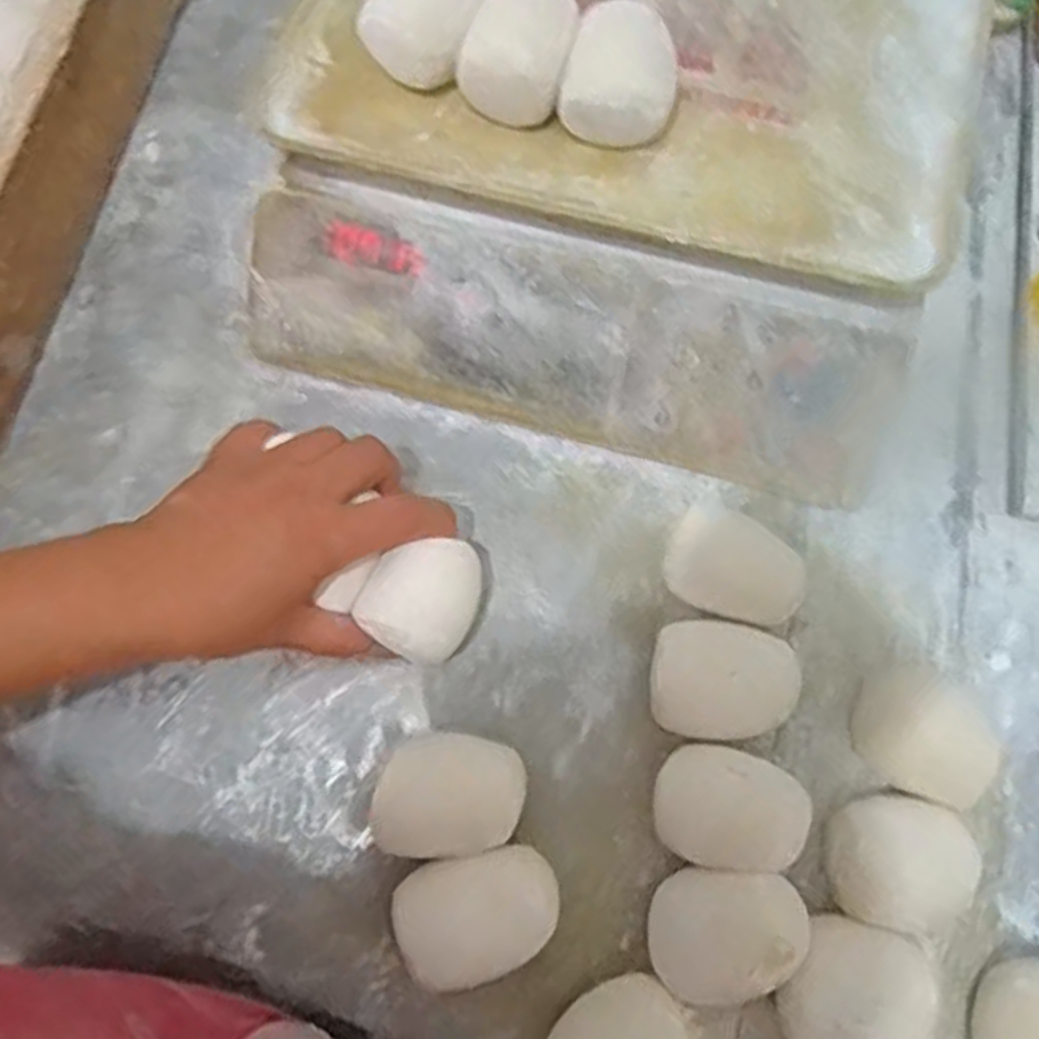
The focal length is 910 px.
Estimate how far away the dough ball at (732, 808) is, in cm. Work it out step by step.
Edge pixels: (652, 808), (812, 808)
Physical size ≈ 7.1 cm
Size in the image = 812 - 652 = 160 px
Distance from the camera = focal length × physical size / size in the image = 910 × 7.1 / 160 = 40.4 cm
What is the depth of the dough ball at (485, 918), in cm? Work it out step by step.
Edge pixels: (389, 918), (559, 918)
Physical size ≈ 7.2 cm
Size in the image = 559 - 389 = 170 px
Distance from the camera = focal length × physical size / size in the image = 910 × 7.2 / 170 = 38.5 cm
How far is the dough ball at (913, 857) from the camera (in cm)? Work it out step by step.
Edge pixels: (825, 867), (982, 868)
Physical size ≈ 6.9 cm
Size in the image = √((982 - 825)² + (868 - 867)²) = 157 px
Distance from the camera = focal length × physical size / size in the image = 910 × 6.9 / 157 = 40.0 cm
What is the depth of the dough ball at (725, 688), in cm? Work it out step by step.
Edge pixels: (649, 681), (801, 681)
Physical size ≈ 7.1 cm
Size in the image = 801 - 649 = 152 px
Distance from the camera = focal length × physical size / size in the image = 910 × 7.1 / 152 = 42.5 cm
